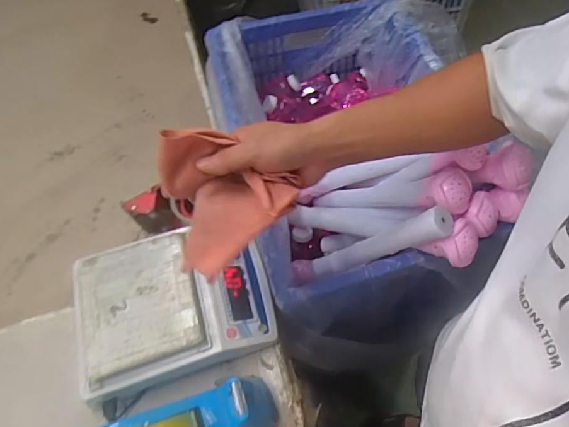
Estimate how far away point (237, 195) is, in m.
0.34
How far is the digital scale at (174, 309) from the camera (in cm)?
51.8
